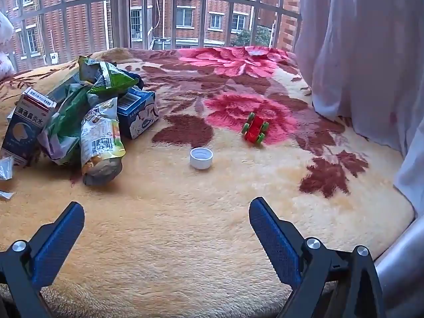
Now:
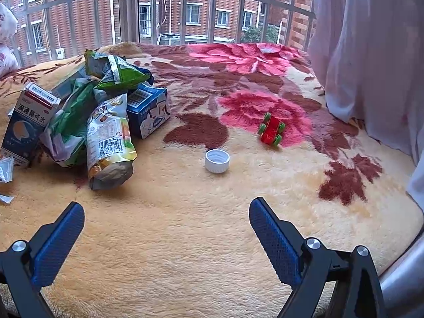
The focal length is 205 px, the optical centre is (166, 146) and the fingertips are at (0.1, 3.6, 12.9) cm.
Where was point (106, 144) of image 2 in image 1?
[98, 143]
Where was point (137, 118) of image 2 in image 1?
[127, 119]
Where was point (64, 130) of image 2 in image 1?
[59, 131]
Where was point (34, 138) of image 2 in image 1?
[32, 139]
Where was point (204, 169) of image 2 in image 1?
[189, 165]
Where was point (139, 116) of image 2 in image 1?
[128, 118]
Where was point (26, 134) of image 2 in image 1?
[25, 135]
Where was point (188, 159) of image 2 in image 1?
[174, 157]
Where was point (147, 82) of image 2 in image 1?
[137, 86]
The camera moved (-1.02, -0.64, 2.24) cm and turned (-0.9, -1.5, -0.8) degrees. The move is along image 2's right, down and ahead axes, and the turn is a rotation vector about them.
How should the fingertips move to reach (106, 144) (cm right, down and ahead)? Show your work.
Same point in image 1: (98, 143)
Lens distortion: small
Corrected for the turn = (98, 143) rotated by (0.9, 1.5, 0.8) degrees = (104, 139)
Disparity in y = 139 - 144 = -5 px, too small to triangulate
Depth by eye ≈ 21.4 cm
Right of the camera ≈ -6.5 cm
Down from the camera ≈ -0.2 cm
Offset = (right, down, depth) - fingertips = (-6.5, -0.2, 21.4) - (0.1, 3.6, 12.9) = (-6.6, -3.8, 8.5) cm
Between the fingers? no
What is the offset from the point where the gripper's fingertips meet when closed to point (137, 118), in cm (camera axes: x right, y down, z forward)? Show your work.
Same point in image 1: (127, 119)
Lens distortion: small
Corrected for the turn = (127, 119) rotated by (0.9, 1.5, 0.8) degrees = (133, 115)
Disparity in x = 133 - 137 = -4 px, too small to triangulate
Depth by eye ≈ 28.2 cm
Right of the camera = (x - centre x) · depth / focal length = (137 - 166) · 28.2 / 205 = -4.0 cm
Down from the camera = (y - centre y) · depth / focal length = (118 - 146) · 28.2 / 205 = -3.9 cm
Offset = (right, down, depth) - fingertips = (-4.0, -3.9, 28.2) - (0.1, 3.6, 12.9) = (-4.1, -7.5, 15.3) cm
Between the fingers? no
